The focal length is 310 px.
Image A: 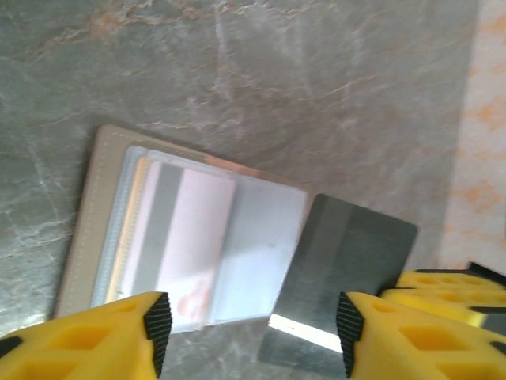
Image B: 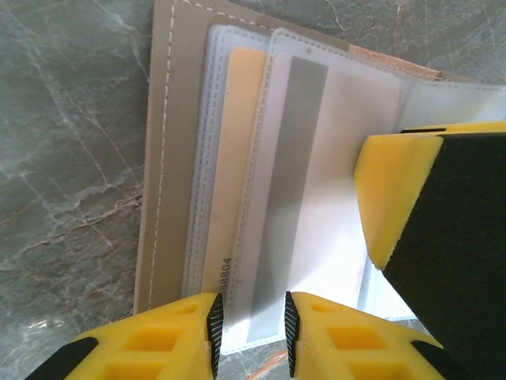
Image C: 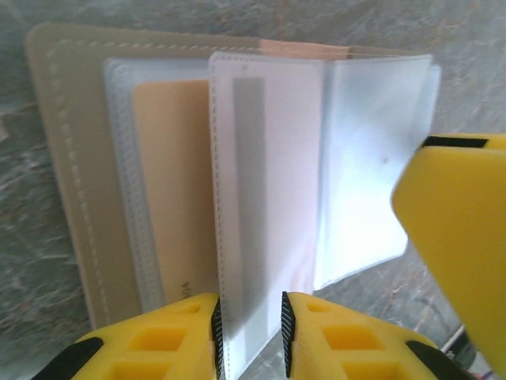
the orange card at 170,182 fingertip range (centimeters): 4
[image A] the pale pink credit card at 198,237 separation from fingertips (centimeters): 9
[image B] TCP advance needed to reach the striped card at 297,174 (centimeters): 2
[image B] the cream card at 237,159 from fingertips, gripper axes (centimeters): left: 0, then up: 4, then forward: 1
